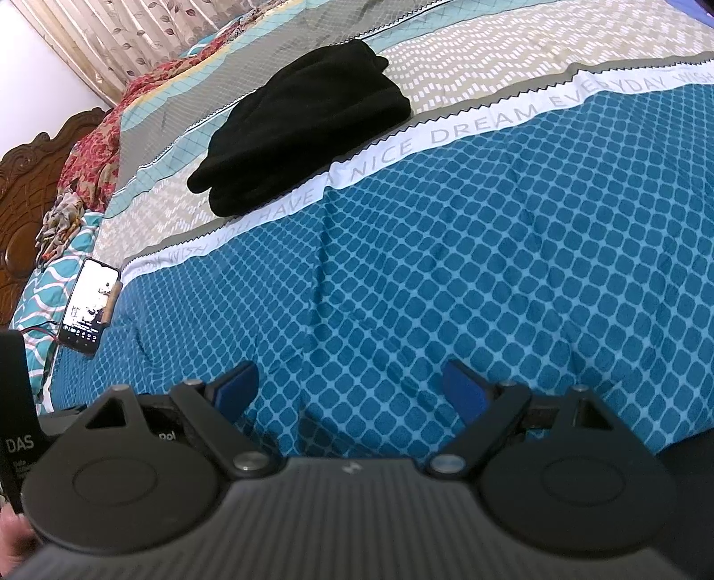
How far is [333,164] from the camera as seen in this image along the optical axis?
28.6 centimetres

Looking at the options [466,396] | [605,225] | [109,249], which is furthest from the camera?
[109,249]

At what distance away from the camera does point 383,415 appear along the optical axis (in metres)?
0.15

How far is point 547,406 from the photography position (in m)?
0.08

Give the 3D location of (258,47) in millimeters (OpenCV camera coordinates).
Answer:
(-201, -529, 580)

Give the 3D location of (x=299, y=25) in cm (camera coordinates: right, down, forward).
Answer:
(-10.5, -55.1, 53.7)

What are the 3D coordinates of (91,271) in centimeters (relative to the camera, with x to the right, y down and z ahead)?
(-41.5, -2.5, 42.0)

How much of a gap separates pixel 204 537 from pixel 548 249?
0.18 m

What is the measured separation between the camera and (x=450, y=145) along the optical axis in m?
0.22

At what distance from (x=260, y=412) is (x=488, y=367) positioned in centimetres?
13.4

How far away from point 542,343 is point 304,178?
0.26 m

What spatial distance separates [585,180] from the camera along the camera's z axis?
0.15m

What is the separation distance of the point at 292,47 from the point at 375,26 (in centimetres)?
17.9

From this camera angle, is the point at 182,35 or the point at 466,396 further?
the point at 182,35

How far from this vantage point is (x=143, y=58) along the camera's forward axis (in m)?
1.01

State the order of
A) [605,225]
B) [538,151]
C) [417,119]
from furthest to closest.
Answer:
[417,119]
[538,151]
[605,225]

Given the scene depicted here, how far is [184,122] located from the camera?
2.057 feet

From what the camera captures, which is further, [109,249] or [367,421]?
[109,249]

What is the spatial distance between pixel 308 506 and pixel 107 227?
3.019 ft

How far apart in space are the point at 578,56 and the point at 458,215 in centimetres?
23.4

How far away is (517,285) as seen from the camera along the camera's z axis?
151 millimetres

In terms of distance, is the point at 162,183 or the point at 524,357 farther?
the point at 162,183

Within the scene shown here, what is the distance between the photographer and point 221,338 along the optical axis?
24.9 cm
